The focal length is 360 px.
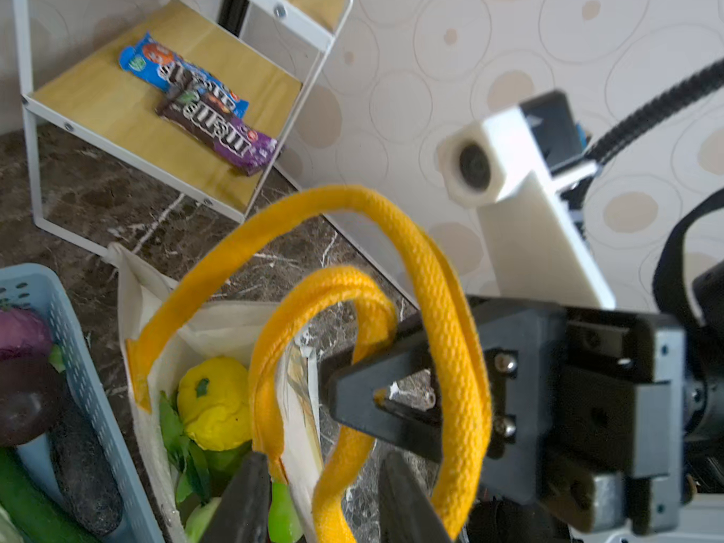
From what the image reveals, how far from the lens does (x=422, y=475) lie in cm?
51.0

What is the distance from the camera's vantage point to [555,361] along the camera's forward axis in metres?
0.137

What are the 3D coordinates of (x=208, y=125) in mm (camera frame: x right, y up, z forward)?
(-156, 137, 340)

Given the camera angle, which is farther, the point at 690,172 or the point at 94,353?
the point at 690,172

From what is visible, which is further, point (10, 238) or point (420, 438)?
point (10, 238)

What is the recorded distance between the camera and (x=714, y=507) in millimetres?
357

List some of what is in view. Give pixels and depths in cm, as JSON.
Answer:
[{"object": "green cucumber", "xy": [49, 523], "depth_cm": 24.8}, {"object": "yellow knobbly fruit", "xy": [211, 403], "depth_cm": 27.5}]

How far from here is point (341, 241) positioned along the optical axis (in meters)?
0.654

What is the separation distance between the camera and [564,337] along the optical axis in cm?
13.9

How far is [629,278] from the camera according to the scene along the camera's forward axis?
58.3 centimetres

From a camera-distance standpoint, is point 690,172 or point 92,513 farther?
point 690,172

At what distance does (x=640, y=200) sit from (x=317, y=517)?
57.8cm

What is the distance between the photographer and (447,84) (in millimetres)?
542

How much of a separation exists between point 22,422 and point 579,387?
0.349 m

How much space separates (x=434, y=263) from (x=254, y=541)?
84 mm

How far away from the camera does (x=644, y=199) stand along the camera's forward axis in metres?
0.523

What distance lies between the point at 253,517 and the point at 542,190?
14.0 cm

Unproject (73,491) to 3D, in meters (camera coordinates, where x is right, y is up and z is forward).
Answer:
(-0.235, -0.167, 0.264)
